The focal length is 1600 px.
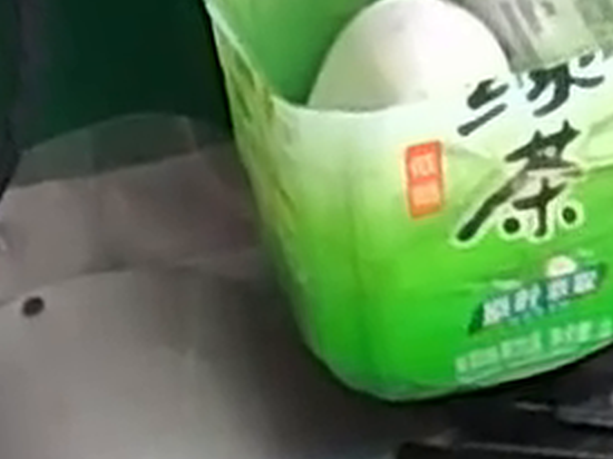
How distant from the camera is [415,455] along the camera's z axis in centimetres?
41.2

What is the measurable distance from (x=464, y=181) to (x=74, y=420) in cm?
14.8

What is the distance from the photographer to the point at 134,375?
432mm

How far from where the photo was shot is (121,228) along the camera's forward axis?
18.25 inches

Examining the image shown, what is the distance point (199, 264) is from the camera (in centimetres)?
46.3

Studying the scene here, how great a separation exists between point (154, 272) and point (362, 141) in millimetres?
147

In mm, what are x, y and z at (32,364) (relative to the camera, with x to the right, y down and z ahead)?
(-74, 36, 438)

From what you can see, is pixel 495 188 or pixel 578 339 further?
pixel 578 339

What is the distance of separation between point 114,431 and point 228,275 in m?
0.068

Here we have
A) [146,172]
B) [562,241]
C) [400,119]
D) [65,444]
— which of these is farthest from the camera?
[146,172]

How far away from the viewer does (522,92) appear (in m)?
0.317

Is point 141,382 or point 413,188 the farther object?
point 141,382

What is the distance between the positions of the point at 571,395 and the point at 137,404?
0.114m

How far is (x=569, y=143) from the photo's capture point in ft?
1.086

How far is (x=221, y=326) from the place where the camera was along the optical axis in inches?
18.32

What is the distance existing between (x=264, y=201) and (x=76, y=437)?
0.353ft

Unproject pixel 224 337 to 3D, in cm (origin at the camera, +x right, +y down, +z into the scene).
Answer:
(-2.4, 3.1, 46.5)

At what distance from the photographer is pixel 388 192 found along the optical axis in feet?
1.074

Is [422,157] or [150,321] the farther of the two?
[150,321]

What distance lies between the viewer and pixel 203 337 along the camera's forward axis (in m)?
0.459

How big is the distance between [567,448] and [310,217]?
11.0cm

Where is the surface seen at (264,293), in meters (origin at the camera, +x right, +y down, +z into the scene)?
(-0.013, 0.019, 0.479)

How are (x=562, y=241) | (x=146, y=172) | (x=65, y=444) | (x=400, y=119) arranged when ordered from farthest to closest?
(x=146, y=172), (x=65, y=444), (x=562, y=241), (x=400, y=119)
